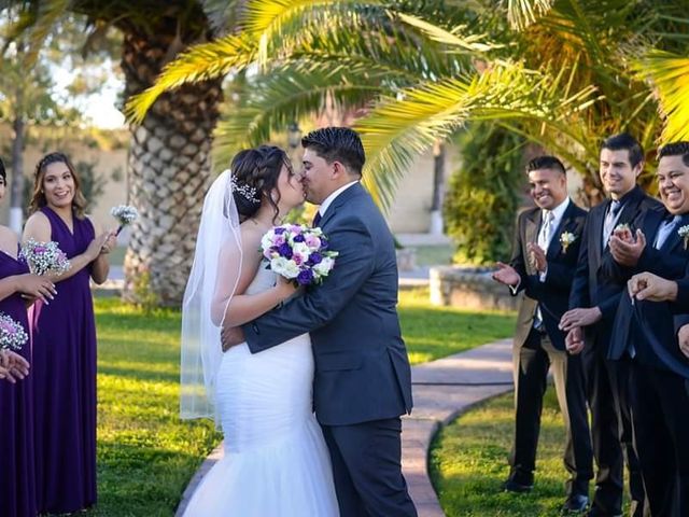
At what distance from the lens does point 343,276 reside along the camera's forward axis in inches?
196

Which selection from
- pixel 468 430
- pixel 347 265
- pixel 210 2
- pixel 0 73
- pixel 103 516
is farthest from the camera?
pixel 0 73

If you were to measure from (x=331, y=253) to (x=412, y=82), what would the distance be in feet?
18.3

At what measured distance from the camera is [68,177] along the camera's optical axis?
6922mm

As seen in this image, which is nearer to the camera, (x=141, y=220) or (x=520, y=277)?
(x=520, y=277)

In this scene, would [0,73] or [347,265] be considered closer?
[347,265]

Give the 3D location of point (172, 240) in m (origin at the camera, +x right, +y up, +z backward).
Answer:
(-2.60, 0.27, -16.70)

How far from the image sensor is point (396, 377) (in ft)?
16.8

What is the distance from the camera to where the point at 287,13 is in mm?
8945

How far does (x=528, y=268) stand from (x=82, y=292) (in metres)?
2.94

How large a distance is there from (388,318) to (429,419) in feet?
14.7

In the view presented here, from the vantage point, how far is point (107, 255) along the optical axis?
723 centimetres

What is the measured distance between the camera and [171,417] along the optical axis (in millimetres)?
9562

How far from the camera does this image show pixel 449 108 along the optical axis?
8.81 meters

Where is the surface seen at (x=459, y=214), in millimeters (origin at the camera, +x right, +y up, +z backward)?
(2096, 797, -20125)

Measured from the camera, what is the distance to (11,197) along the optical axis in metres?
35.9

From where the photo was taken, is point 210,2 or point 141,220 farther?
point 141,220

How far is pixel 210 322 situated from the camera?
539 centimetres

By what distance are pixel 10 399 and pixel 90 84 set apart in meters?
36.4

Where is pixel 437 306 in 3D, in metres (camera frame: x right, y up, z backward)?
(1.62, -0.83, -19.14)

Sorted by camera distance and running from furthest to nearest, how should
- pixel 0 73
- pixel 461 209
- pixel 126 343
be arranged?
pixel 0 73 > pixel 461 209 > pixel 126 343

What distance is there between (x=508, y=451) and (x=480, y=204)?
11427 mm

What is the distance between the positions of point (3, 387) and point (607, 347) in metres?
3.36
